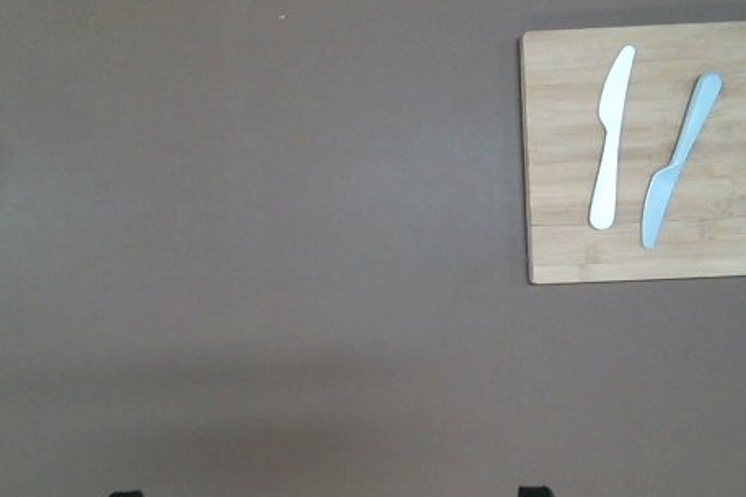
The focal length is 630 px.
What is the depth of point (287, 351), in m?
0.619
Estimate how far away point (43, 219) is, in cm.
62.0
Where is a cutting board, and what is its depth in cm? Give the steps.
Position in the image: (733, 222)
Endpoints: (696, 25), (707, 276)
Apparent span = sqrt((707 - 696)**2 + (276 - 25)**2) = 251 px
True span ~ 23.7 cm
Distance = focal length * true span / apparent span = 630 * 23.7 / 251 = 59.5 cm
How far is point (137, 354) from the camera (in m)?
0.622
